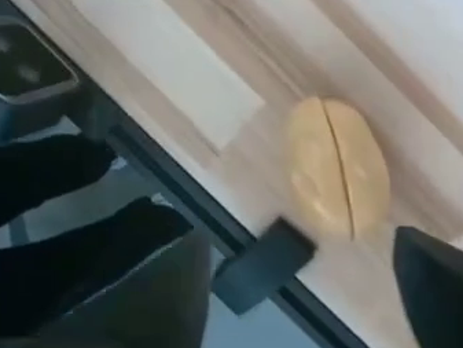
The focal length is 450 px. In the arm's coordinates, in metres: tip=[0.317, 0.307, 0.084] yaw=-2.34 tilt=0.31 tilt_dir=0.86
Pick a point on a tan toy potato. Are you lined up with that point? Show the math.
Tan toy potato: pixel (340, 180)
Going straight down, the gripper lands at: (339, 166)
Gap right in the image ≈ 0.001 m
Gap up in the image ≈ -0.005 m
Image right, in the arm's axes = (cos(yaw), sin(yaw)) = (cos(-2.34), sin(-2.34)) = (-0.696, -0.718)
Image up, in the arm's axes = (-sin(yaw), cos(yaw)) = (0.718, -0.696)
Move = gap right × image right + gap up × image up = 0.001 × (-0.696, -0.718) + (-0.005) × (0.718, -0.696) = (-0.004, 0.003) m
New position = tip + move = (0.317, 0.307) + (-0.004, 0.003) = (0.313, 0.310) m
Distance to move = √((-0.004)² + 0.003²) = 0.005 m
Lined up (within 0.02 m)? 0.005 < 0.02, so yes
